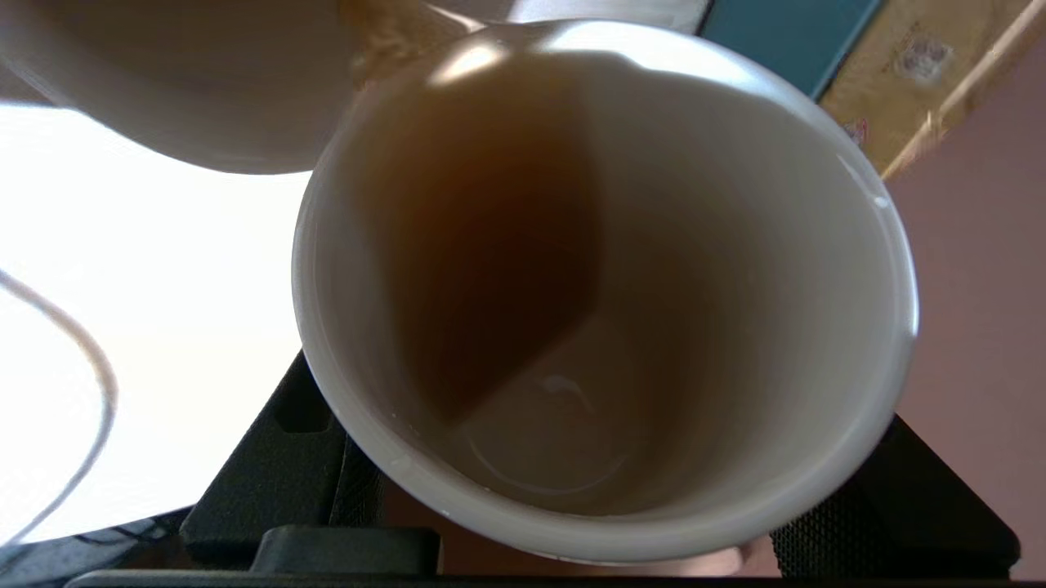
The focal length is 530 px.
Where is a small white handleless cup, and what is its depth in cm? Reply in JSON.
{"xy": [604, 295], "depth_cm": 13.7}
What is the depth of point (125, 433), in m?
0.263
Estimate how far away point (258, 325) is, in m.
0.273
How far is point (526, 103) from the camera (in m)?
0.093
